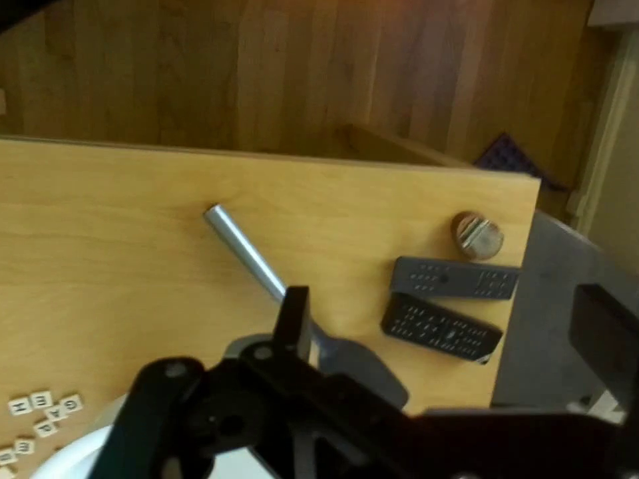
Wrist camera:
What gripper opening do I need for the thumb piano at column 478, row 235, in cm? 6.5 centimeters.
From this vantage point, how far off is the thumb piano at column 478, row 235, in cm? 55.1 centimeters.
